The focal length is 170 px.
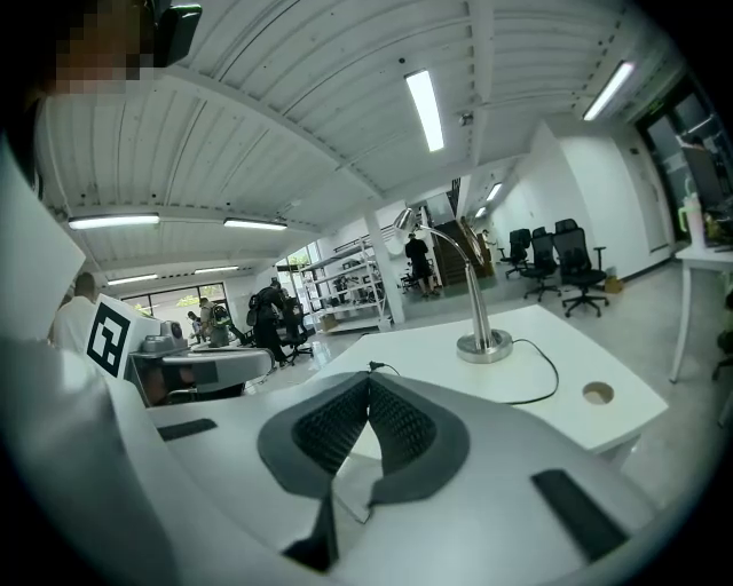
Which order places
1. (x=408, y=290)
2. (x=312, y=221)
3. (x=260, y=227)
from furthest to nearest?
(x=408, y=290)
(x=312, y=221)
(x=260, y=227)

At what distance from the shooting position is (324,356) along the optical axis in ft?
9.73

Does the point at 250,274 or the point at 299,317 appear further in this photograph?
the point at 250,274

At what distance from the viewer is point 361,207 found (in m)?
3.84

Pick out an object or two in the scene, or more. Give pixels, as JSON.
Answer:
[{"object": "lamp", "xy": [473, 300]}]

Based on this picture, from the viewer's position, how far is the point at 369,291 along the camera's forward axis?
3975 millimetres

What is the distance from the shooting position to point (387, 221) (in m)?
5.01

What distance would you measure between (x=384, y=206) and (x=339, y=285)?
2146 millimetres

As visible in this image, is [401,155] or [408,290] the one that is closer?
[401,155]

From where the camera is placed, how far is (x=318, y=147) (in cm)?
175.9

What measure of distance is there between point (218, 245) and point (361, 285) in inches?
145.39

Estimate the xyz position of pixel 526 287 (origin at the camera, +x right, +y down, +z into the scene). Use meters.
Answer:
(3.148, -0.066, 2.765)

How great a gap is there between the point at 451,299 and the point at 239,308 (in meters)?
6.12

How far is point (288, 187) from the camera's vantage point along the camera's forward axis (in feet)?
8.24

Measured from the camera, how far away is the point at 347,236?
485.2 cm

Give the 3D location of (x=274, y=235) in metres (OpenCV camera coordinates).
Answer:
(-2.430, -1.442, 4.028)

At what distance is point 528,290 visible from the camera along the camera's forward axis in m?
2.73

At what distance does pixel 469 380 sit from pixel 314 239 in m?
4.93
